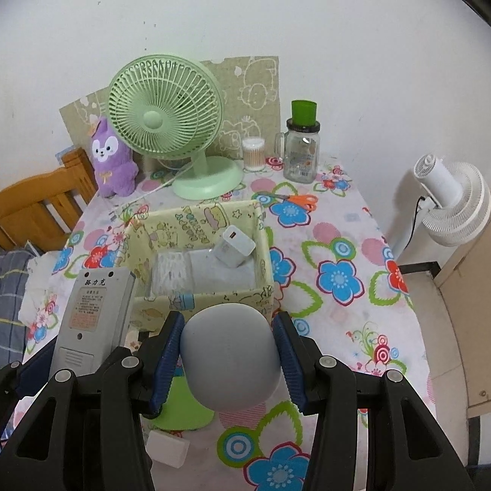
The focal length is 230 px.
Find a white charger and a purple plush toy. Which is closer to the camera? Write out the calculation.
White charger: at (235, 246), depth ≈ 31.6 cm
Purple plush toy: at (116, 171), depth ≈ 50.7 cm
Comparison: 31.6 < 50.7
Closer to the camera: white charger
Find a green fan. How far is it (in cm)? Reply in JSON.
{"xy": [166, 103], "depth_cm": 29.0}
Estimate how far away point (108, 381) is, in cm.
6.4
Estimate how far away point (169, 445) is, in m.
0.20
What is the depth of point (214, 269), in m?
0.37
